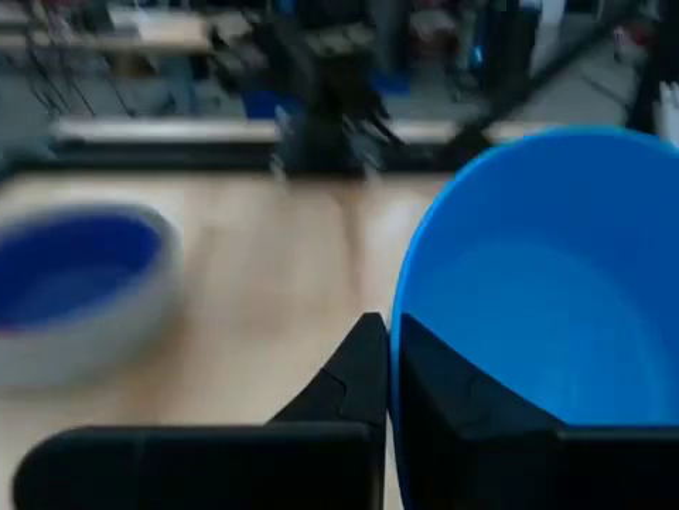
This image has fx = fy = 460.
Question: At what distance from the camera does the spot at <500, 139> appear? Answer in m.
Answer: roughly 0.610 m

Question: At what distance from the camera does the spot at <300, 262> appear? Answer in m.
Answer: roughly 0.400 m

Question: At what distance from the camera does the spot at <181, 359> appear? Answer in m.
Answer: roughly 0.305 m

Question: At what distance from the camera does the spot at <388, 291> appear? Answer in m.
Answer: roughly 0.370 m

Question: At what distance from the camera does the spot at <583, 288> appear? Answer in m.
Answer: roughly 0.147 m

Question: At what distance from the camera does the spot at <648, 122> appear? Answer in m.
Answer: roughly 0.470 m

